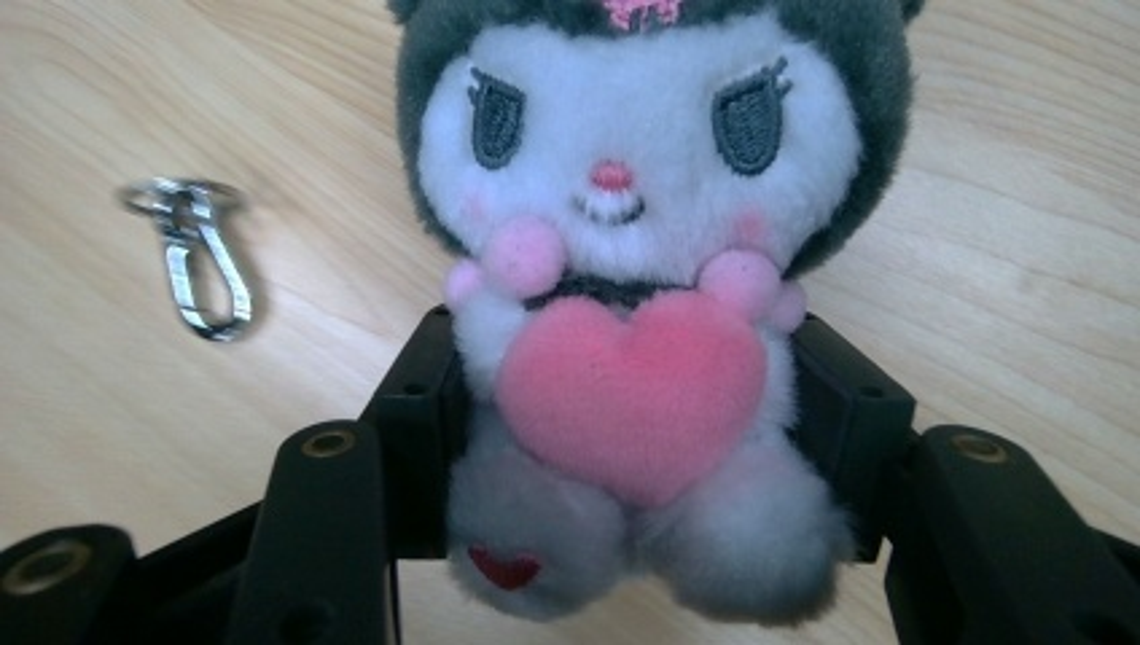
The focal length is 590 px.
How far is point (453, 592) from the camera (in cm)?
16.9
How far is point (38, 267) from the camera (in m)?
0.184
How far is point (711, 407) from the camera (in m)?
0.066
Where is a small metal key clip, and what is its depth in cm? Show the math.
Position in the image: (184, 205)
Opposite edges: (170, 179), (247, 323)
Apparent size = √((247 - 170)² + (323 - 179)²) = 163 px
Physical size ≈ 5.1 cm
Distance = focal length · physical size / apparent size = 590 · 5.1 / 163 = 18.5 cm
